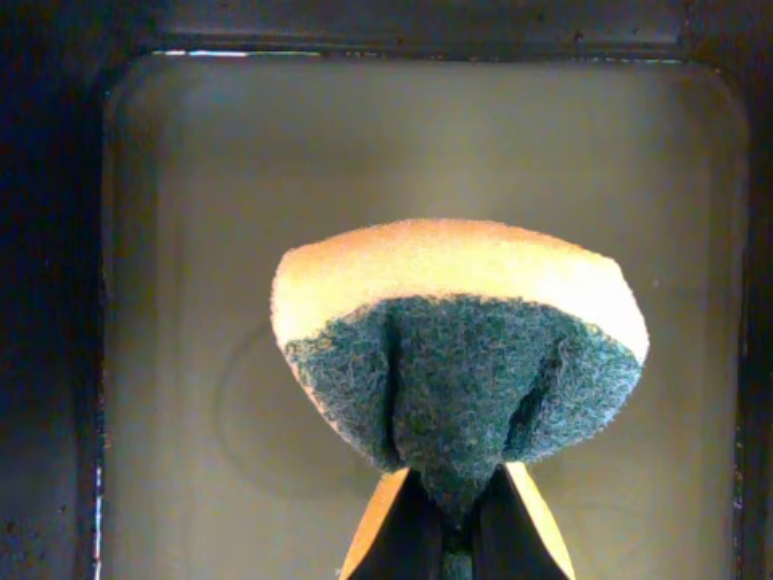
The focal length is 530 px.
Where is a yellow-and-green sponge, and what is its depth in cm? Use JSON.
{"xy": [461, 348], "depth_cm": 6.8}
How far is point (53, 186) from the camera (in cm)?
12.8
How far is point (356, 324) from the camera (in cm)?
6.6
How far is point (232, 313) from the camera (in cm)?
14.6
